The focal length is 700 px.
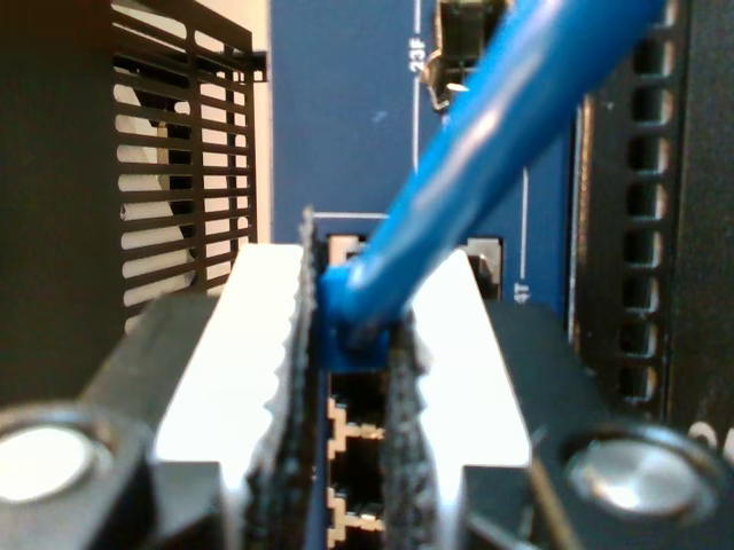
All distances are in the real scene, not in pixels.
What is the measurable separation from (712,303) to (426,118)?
4.9 centimetres

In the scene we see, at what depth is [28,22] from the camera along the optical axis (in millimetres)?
300

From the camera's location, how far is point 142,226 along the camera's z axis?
1.320ft

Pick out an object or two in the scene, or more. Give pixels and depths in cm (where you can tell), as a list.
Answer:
- bright-blue cable (515, 115)
- small blue plug (348, 322)
- blue switch (344, 103): 11.0 cm

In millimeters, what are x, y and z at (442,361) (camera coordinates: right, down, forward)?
(8, 10, 80)

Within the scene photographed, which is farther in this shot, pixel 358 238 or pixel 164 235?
pixel 164 235

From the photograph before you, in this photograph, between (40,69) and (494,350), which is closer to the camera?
(494,350)

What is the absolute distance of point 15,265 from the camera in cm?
30.0

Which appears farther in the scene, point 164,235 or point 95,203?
point 164,235

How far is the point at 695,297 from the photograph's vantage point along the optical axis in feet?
0.300

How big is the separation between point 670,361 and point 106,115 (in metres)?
0.334

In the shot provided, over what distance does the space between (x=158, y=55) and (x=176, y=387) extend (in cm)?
38.7

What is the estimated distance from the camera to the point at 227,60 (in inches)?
20.83

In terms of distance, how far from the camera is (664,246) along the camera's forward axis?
0.304ft

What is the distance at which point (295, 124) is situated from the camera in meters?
0.112

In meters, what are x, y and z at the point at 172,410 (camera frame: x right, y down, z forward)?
(-0.021, 0.014, 0.071)

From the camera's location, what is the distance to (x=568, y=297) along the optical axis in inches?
4.12

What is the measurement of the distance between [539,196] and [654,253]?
0.020m
